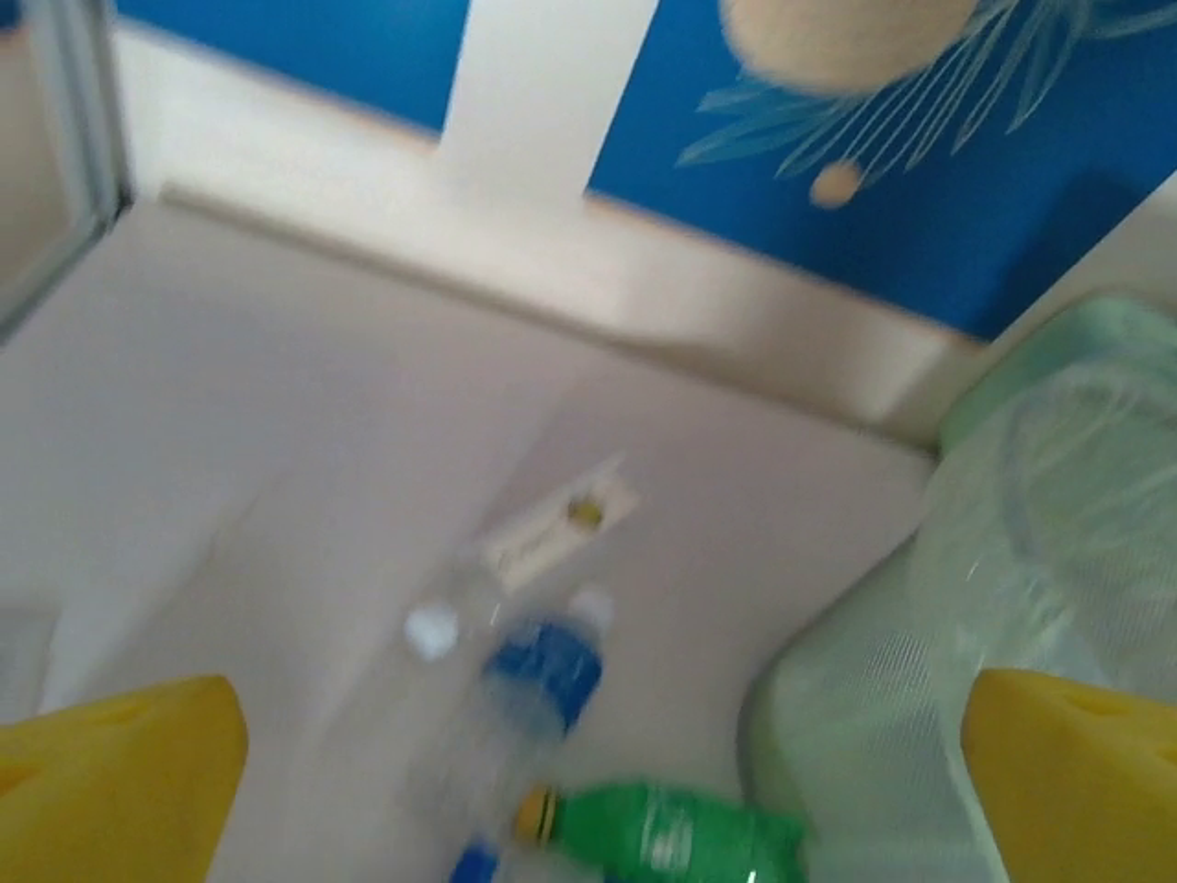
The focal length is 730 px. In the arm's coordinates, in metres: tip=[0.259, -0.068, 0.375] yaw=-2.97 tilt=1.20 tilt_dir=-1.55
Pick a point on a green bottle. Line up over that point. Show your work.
Green bottle: pixel (644, 832)
Spot straight below the gripper: below the picture
Error right in the picture ~ 0.142 m
Error up in the picture ~ 0.063 m
Picture right, in the arm's axes = (cos(yaw), sin(yaw)) = (cos(-2.97), sin(-2.97)) = (-0.985, -0.171)
Picture up, in the arm's axes = (-sin(yaw), cos(yaw)) = (0.171, -0.985)
Move = error right * picture right + error up * picture up = 0.142 * (-0.985, -0.171) + 0.063 * (0.171, -0.985) = (-0.129, -0.086) m
Target = tip + move = (0.259, -0.068) + (-0.129, -0.086) = (0.130, -0.154) m
Length of the move = sqrt((-0.129)**2 + (-0.086)**2) = 0.155 m
Lined up already (within 0.02 m)? 0.155 >= 0.02, so no
